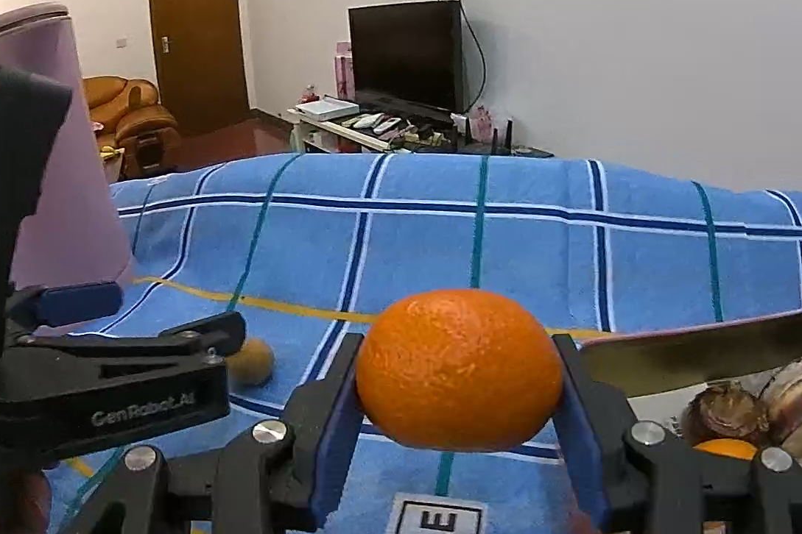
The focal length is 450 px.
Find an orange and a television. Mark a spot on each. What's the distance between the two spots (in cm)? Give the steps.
Orange: at (459, 371), depth ~ 8.6 cm
Television: at (406, 48), depth ~ 182.7 cm
Gap in the image plane ~ 82.3 cm
Depth gap = 182.7 - 8.6 = 174.1 cm
Total distance = sqrt(gap in the image plane**2 + depth gap**2) = sqrt(82.3**2 + 174.1**2) = 192.6 cm
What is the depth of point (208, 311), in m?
0.264
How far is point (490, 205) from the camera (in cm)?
29.8
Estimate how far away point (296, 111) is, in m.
2.306
